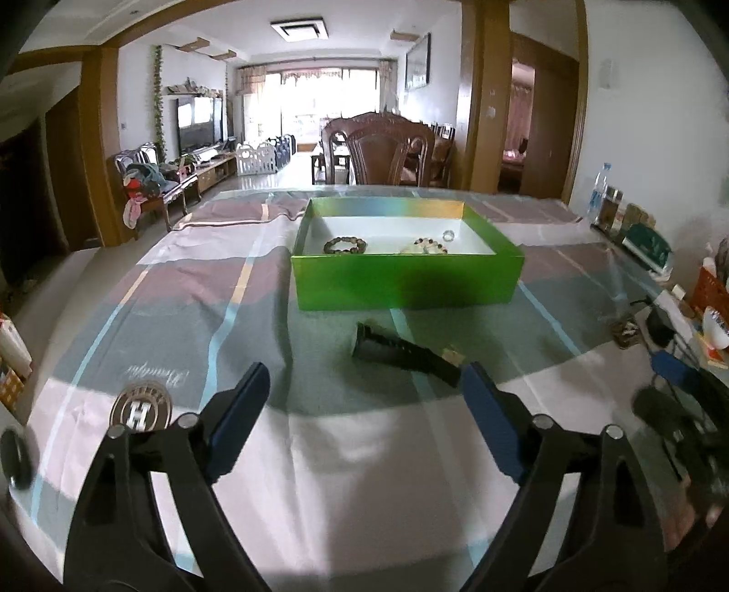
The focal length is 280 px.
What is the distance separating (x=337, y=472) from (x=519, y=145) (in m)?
5.99

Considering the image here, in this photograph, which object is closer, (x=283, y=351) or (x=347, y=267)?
(x=283, y=351)

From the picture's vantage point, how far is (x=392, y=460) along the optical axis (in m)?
0.18

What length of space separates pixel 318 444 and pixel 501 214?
67.9 cm

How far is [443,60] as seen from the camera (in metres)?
2.37

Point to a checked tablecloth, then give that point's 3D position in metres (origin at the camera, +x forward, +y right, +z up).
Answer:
[182, 295], at (0.328, -0.250, -0.010)

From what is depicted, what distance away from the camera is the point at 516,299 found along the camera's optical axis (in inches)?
13.79

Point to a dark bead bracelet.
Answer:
[345,245]

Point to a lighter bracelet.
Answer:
(425, 247)

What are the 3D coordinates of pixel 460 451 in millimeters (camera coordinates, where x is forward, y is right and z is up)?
(185, 76, -128)

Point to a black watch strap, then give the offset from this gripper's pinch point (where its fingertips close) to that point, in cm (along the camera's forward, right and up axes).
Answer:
[405,354], offset (11.6, 3.7, -2.5)

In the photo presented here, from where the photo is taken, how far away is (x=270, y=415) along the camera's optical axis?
0.20 m

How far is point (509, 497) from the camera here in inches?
5.73

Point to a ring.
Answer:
[448, 235]

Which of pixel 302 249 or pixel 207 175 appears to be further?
pixel 207 175

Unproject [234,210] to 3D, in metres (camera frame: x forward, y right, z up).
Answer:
(0.593, -0.307, 0.184)

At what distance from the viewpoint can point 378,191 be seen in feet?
2.43

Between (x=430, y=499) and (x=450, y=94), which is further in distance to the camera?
(x=450, y=94)

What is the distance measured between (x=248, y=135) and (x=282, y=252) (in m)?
5.92

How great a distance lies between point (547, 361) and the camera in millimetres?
258

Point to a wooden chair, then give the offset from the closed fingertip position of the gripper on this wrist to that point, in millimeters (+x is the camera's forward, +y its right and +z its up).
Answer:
(385,155), offset (877, 81, 557)

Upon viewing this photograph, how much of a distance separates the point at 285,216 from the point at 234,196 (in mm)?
290

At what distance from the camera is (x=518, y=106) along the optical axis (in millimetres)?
3860
